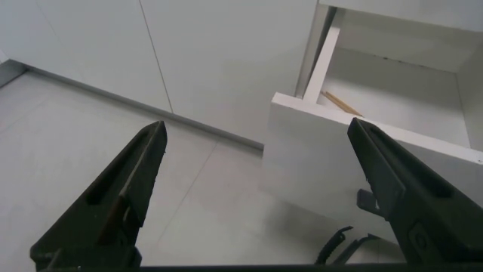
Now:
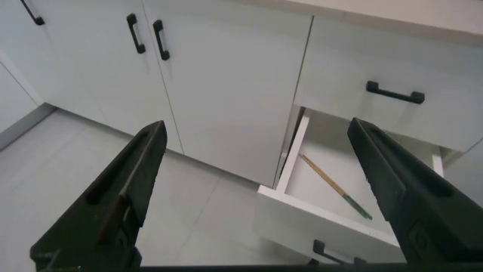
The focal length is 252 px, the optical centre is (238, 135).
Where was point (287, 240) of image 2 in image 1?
[310, 196]
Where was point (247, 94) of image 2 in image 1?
out of view
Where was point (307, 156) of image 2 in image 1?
[332, 94]
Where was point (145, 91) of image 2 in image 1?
[117, 18]
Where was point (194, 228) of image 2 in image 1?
[184, 202]
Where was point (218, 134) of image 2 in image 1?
[213, 74]
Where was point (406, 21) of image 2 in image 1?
out of view
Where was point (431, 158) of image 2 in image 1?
out of view
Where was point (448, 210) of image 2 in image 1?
on the gripper
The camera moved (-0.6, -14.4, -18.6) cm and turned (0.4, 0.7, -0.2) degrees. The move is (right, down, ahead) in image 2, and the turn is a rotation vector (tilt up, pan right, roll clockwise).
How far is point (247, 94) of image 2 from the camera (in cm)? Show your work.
Match in image 1: out of view, so can't triangulate
Depth by eye ≈ 64.8 cm
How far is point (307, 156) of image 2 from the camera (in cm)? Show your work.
Match in image 1: (332, 94)
Lens distortion: small
With the camera's turn undone = (332, 94) rotated by (-0.4, -0.7, 0.2) degrees = (329, 96)
Disparity in y = 96 - 156 = -60 px
Pixels from centre = 96 - 135 = -39 px
Depth = (focal length · move down - pixels from centre · move ahead) / disparity = (252 · (-14.4) - (-39) · (-18.6)) / (-60) = (-3628.8 - 725.4) / (-60) = -4354.2 / (-60) = 72.6 cm
